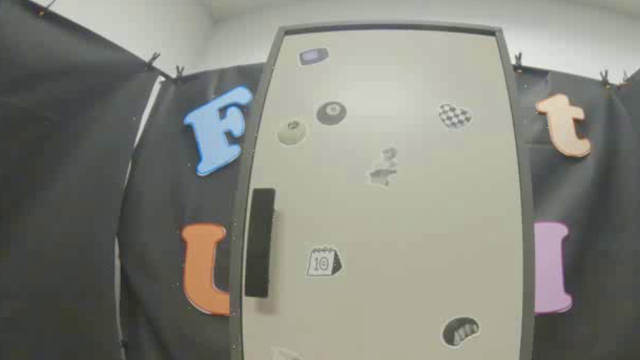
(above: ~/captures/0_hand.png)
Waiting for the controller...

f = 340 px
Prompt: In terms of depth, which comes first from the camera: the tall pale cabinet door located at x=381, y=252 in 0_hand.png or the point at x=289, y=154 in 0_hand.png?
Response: the tall pale cabinet door located at x=381, y=252 in 0_hand.png

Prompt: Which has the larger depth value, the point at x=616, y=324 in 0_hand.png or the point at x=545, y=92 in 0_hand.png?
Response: the point at x=545, y=92 in 0_hand.png

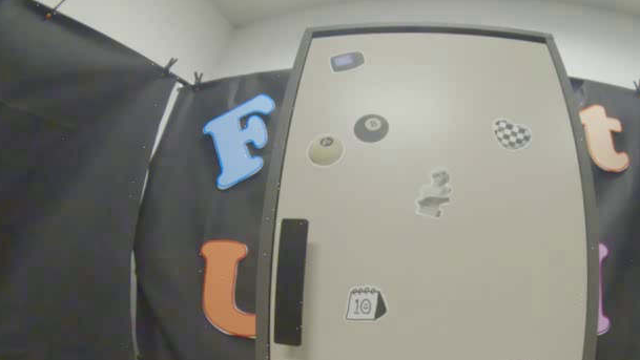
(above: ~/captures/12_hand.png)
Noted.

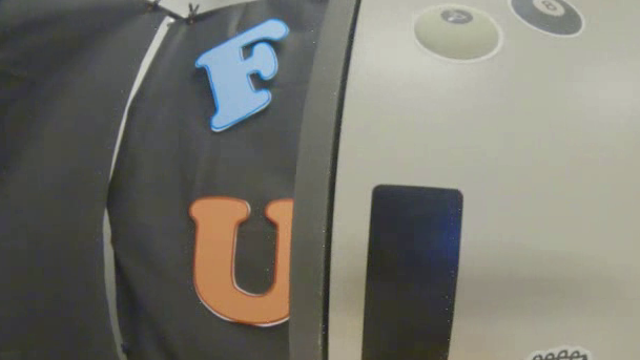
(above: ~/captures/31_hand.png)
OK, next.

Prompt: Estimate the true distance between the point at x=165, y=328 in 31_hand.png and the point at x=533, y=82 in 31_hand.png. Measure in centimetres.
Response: 83.1 cm

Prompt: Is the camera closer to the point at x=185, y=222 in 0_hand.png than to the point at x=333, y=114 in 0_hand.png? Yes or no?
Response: no

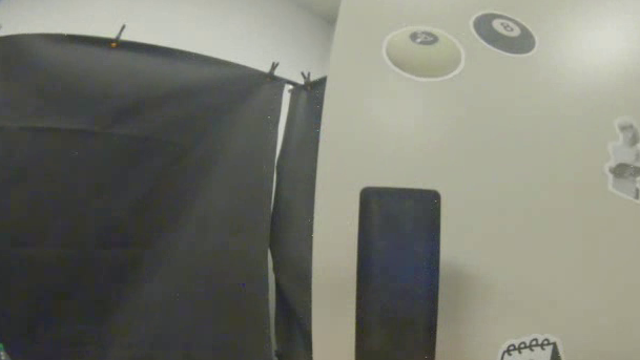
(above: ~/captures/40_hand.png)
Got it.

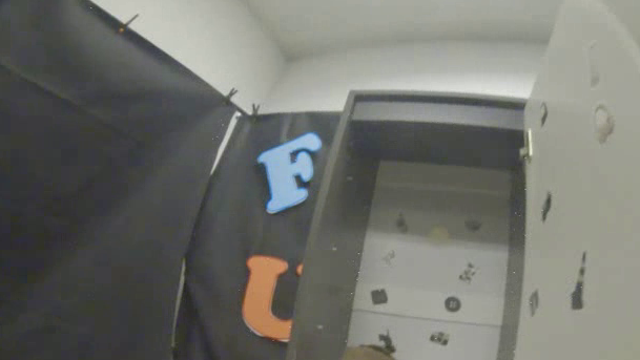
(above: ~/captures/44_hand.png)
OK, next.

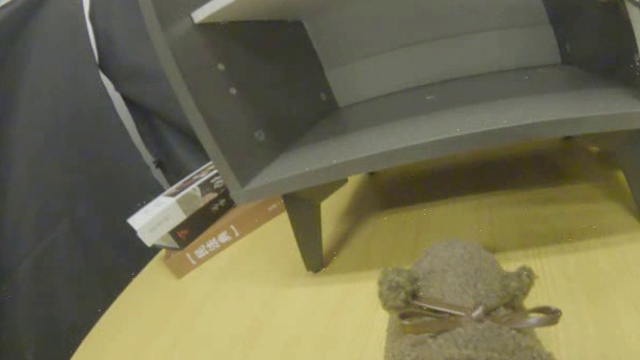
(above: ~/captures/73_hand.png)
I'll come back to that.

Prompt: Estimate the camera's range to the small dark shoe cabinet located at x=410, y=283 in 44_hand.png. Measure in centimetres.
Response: 71.0 cm

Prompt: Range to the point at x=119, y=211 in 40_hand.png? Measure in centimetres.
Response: 93.1 cm

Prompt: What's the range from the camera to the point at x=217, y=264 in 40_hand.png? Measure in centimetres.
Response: 110.3 cm

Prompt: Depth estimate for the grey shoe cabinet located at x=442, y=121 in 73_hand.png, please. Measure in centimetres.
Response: 25.5 cm

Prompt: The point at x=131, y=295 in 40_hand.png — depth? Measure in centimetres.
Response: 88.3 cm

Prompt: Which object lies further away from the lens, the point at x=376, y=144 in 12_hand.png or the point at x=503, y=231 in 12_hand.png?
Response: the point at x=376, y=144 in 12_hand.png

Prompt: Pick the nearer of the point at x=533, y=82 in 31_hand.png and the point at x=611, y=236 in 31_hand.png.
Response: the point at x=611, y=236 in 31_hand.png

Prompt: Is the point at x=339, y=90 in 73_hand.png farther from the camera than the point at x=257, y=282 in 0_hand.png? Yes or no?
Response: yes

